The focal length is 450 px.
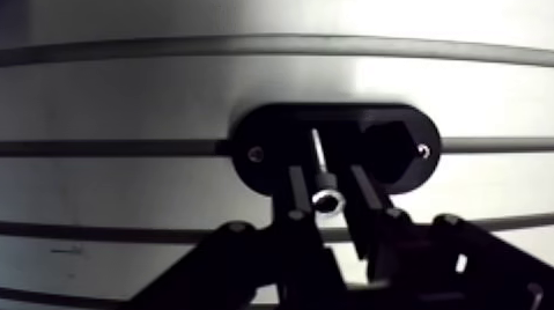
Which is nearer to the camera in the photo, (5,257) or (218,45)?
(218,45)

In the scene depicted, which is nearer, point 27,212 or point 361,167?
point 361,167

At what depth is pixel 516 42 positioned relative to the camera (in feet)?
0.68

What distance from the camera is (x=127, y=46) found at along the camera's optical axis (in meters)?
0.20

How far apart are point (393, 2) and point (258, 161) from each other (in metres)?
0.10

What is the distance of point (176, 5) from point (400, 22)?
10.6 cm

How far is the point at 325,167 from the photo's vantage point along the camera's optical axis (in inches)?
7.21

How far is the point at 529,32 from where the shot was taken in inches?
8.09

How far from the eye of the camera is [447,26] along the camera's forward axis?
0.20 meters

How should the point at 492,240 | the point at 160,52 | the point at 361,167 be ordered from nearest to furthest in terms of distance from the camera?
1. the point at 492,240
2. the point at 361,167
3. the point at 160,52

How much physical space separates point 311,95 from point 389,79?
39 mm

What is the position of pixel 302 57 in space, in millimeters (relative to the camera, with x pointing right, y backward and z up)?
(12, -205, 46)

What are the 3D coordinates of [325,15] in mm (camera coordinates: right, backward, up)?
(23, -198, 64)

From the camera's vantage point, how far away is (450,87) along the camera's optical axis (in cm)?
21.3

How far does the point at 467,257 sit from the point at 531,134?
0.464 feet

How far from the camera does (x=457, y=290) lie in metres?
0.10

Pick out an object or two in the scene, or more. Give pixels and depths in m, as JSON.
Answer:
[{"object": "black oval plate", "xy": [268, 146], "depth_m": 0.206}, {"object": "slim silver bolt", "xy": [320, 165], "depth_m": 0.183}]

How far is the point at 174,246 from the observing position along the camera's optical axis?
0.767ft
